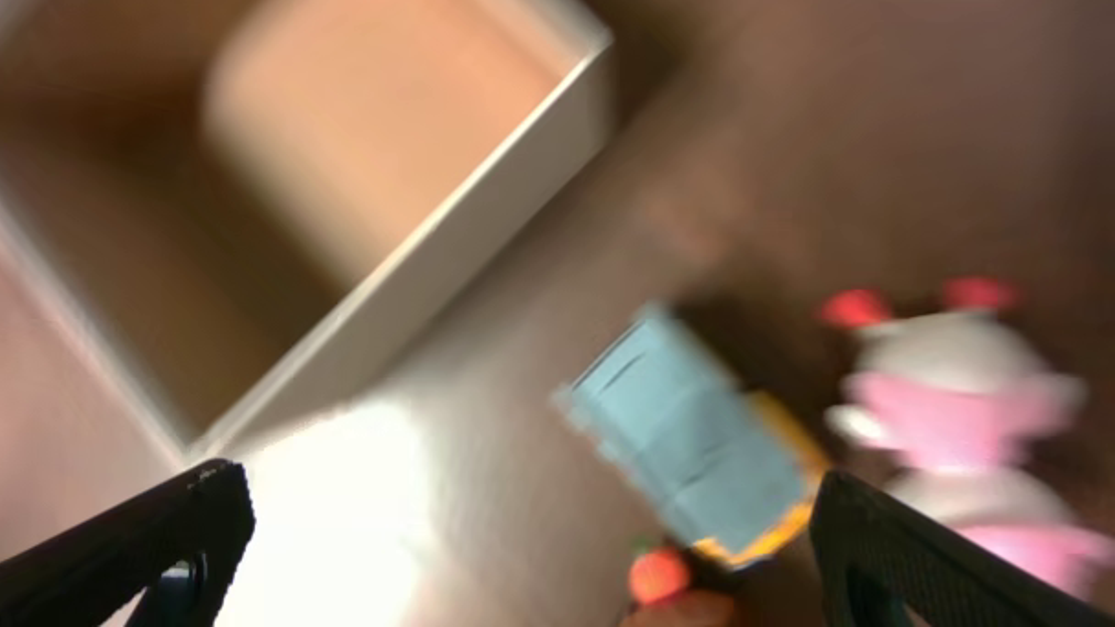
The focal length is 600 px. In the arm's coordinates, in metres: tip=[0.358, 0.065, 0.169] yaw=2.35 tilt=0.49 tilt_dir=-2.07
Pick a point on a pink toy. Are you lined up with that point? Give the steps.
Pink toy: at (958, 395)
Going straight down, the gripper lands at: (574, 406)
Gap right in the image: about 0.133 m
Gap up in the image: about 0.006 m
Image right, in the arm's axes = (cos(yaw), sin(yaw)) = (cos(2.35), sin(2.35)) = (-0.703, 0.711)
Image up, in the arm's axes = (-sin(yaw), cos(yaw)) = (-0.711, -0.703)
Move = gap right * image right + gap up * image up = 0.133 * (-0.703, 0.711) + 0.006 * (-0.711, -0.703) = (-0.098, 0.090) m
New position = tip + move = (0.358, 0.065) + (-0.098, 0.090) = (0.260, 0.155) m
Distance to move = sqrt((-0.098)^2 + 0.090^2) = 0.133 m
Lined up (within 0.02 m)? 0.133 >= 0.02, so no
